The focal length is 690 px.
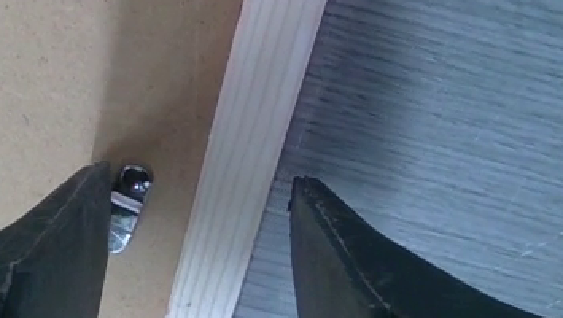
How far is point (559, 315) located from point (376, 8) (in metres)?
0.088

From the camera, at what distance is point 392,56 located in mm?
146

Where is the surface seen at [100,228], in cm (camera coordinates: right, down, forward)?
(-3.5, 1.3, 13.0)

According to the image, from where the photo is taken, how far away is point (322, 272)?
107 mm

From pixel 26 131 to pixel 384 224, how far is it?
0.276 feet

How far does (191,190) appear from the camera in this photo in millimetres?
154

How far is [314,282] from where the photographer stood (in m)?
0.114

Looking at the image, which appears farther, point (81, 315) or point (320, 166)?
point (320, 166)

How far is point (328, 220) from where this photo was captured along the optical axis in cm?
11.4

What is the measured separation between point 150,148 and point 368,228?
5.8 cm

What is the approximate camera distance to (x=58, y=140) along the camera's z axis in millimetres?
149

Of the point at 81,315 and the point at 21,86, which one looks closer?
the point at 81,315

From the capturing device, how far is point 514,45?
14.4 cm

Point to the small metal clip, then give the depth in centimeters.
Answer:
(126,202), 15.2 centimeters

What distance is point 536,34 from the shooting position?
0.469 ft

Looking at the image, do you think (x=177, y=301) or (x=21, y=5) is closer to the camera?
(x=21, y=5)

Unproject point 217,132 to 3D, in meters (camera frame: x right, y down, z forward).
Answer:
(-0.013, -0.005, 0.136)

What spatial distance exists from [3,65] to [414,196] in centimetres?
9.5
